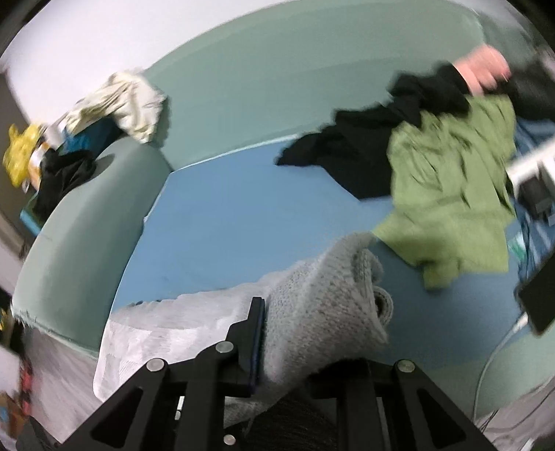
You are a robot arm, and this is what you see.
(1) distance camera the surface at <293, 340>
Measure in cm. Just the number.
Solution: 6.9
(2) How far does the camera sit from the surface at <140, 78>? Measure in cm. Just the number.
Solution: 44.1
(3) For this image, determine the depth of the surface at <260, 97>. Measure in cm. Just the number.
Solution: 50.0
